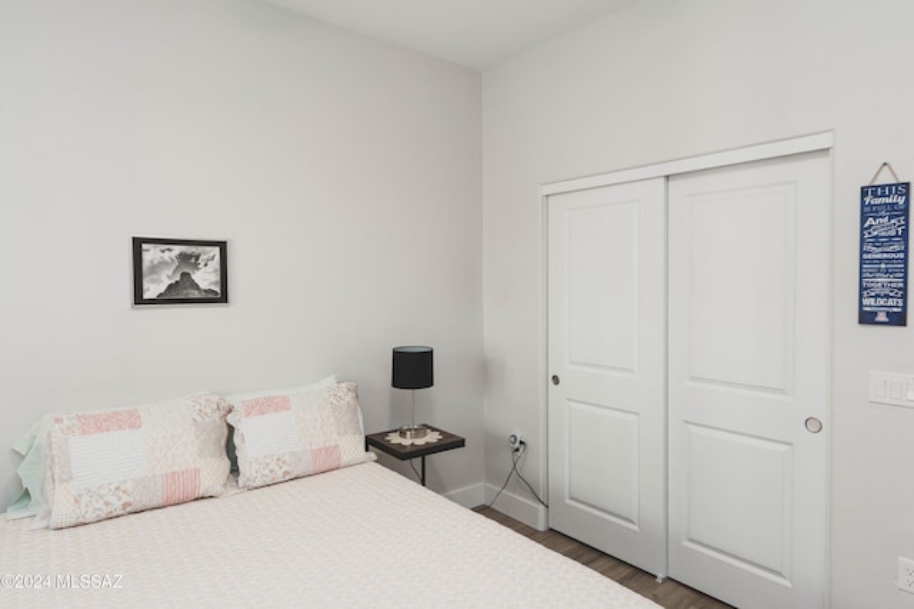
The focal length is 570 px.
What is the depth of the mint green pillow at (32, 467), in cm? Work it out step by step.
Opposite edges: (37, 420), (27, 517)
Real size ≈ 36.8 cm
Size in pixels = √((37 − 27)² + (517 − 420)²) = 98 px
Depth = focal length × real size / size in pixels = 570 × 36.8 / 98 = 214.0 cm
